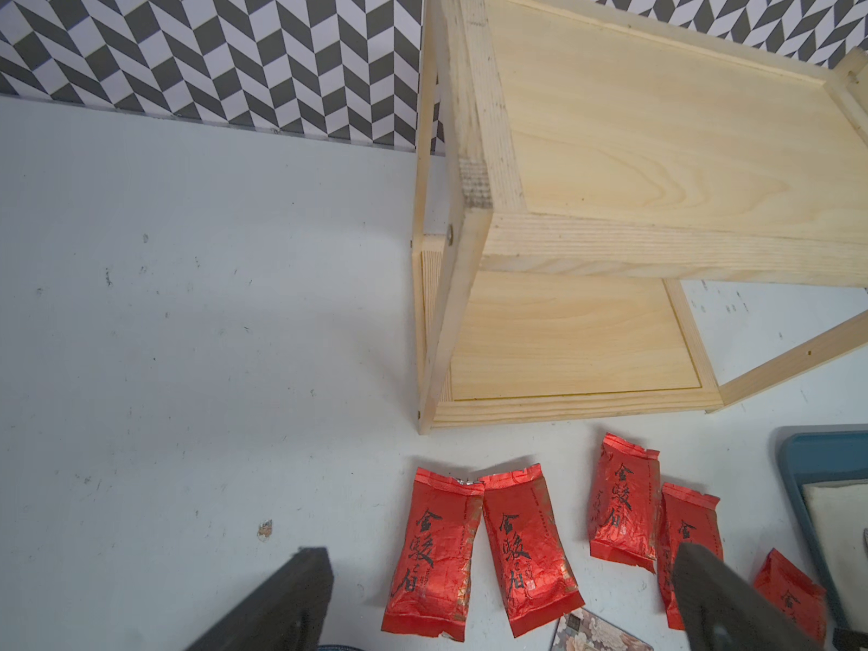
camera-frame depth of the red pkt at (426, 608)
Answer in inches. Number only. 9.6
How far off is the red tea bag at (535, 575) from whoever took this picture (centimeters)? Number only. 26.3
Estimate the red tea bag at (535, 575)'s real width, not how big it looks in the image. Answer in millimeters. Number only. 51
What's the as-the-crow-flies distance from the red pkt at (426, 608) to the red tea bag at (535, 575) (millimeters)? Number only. 79
